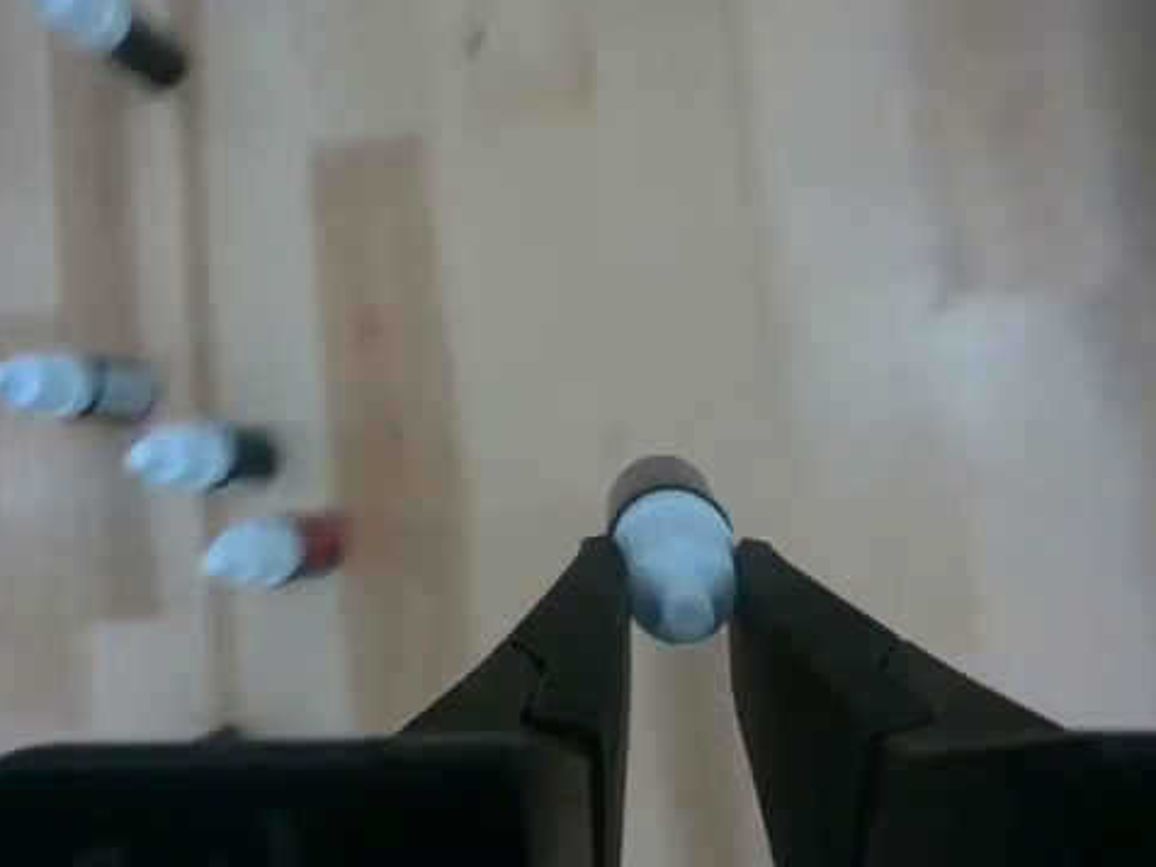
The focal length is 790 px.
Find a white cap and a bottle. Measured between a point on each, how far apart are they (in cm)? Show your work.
White cap: at (671, 530), depth ≈ 10.0 cm
Bottle: at (59, 384), depth ≈ 21.0 cm
Offset in the image plane ≈ 15.6 cm
Depth offset = 21.0 - 10.0 = 11.0 cm
Distance = sqrt(offset in the image plane^2 + depth offset^2) = sqrt(15.6^2 + 11.0^2) = 19.1 cm
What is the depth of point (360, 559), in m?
0.232
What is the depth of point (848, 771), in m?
0.064
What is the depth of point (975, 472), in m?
0.208
